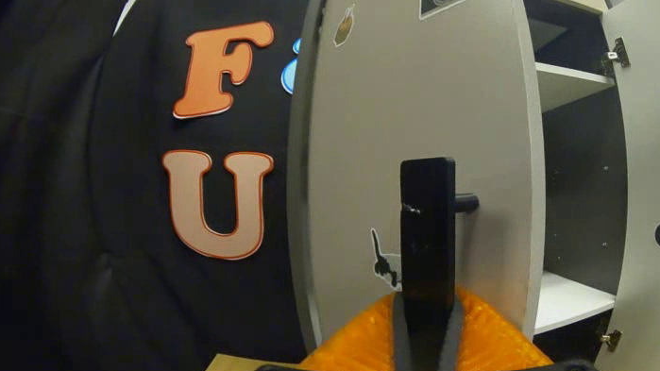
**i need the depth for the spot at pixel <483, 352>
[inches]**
Roughly 3.4 inches.

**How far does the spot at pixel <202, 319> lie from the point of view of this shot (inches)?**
Roughly 26.3 inches.

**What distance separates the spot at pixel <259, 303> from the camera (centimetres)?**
Roughly 65.6 centimetres.

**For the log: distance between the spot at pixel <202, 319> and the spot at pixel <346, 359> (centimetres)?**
Roughly 74.8 centimetres.

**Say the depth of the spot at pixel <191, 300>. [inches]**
Roughly 26.1 inches.

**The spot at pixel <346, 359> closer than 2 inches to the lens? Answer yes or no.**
No.

